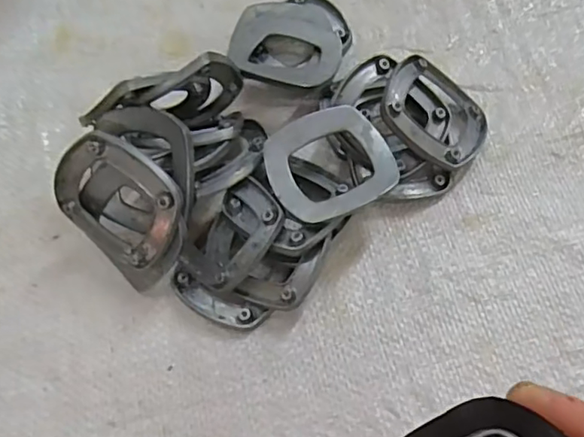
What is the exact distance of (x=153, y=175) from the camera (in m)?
0.27

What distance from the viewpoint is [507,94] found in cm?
32.5

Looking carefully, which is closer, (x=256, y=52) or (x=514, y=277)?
(x=514, y=277)

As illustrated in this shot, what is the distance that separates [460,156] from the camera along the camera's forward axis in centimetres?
29.6

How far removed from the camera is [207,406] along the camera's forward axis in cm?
27.0

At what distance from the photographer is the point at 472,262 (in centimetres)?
28.5

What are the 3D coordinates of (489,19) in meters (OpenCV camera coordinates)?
(0.124, -0.124, 0.349)

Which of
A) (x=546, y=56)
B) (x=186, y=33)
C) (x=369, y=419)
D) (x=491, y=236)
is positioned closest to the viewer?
(x=369, y=419)

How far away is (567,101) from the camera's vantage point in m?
0.32

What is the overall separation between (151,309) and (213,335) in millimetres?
37

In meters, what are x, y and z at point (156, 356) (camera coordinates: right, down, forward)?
(-0.067, 0.069, 0.283)

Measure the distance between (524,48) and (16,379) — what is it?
337 millimetres

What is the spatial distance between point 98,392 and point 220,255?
89 millimetres

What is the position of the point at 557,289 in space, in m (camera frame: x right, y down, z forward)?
(0.134, 0.036, 0.273)

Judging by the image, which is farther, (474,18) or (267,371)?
(474,18)

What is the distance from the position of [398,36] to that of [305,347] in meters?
0.20

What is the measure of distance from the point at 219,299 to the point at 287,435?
0.244ft

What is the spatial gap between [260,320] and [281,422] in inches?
1.99

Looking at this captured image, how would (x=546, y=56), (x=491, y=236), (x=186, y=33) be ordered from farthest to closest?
1. (x=186, y=33)
2. (x=546, y=56)
3. (x=491, y=236)

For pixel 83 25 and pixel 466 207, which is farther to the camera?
pixel 83 25

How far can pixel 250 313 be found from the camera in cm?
28.2

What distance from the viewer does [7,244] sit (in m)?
0.32

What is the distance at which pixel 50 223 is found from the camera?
0.33m
